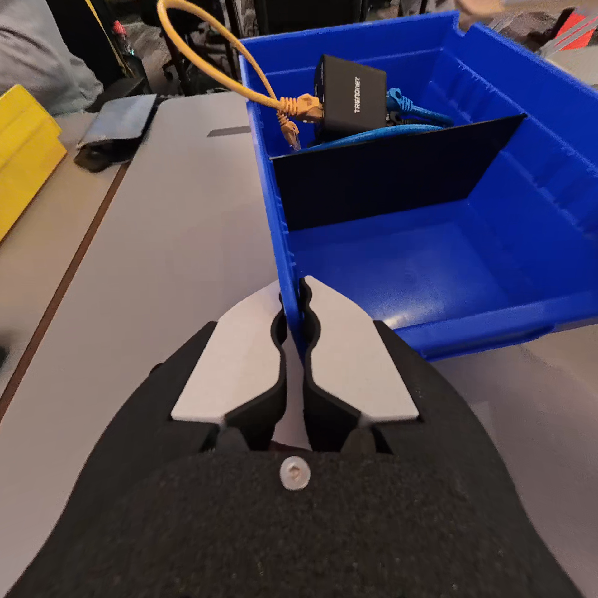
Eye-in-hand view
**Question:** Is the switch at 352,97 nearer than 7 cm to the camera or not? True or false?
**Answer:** false

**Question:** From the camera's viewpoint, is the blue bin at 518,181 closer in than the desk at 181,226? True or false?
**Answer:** true

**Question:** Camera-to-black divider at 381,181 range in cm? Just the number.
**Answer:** 21.0

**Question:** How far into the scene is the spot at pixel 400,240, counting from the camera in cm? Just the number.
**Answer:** 23.1

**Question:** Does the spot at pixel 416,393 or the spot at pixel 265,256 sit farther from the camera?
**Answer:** spot at pixel 265,256

